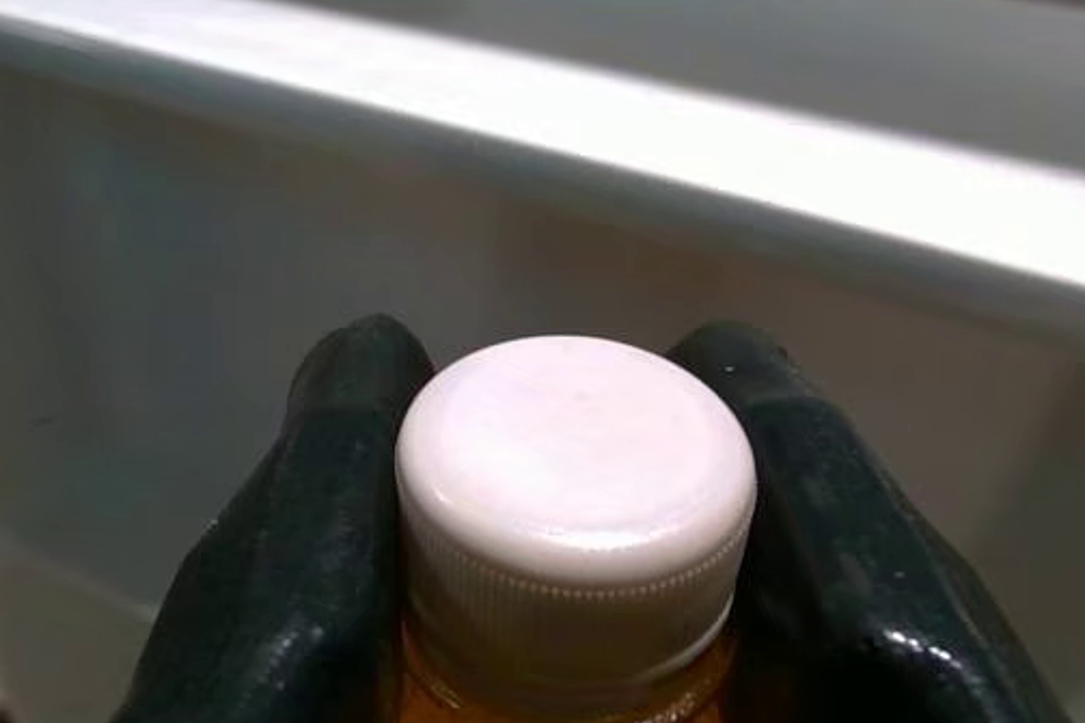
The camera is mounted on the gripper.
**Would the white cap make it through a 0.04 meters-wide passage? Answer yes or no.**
yes

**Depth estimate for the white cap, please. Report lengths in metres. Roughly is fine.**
0.07 meters

